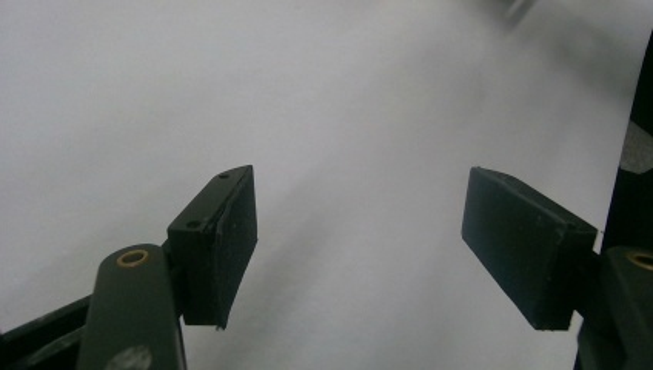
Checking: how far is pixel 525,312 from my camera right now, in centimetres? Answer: roughly 7.9 centimetres
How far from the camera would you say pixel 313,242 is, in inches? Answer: roughly 6.3 inches
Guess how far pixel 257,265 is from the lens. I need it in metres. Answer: roughly 0.148 metres
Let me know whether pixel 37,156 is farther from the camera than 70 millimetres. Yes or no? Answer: yes
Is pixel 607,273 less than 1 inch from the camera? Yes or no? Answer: no
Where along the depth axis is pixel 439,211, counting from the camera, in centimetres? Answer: roughly 18.5 centimetres
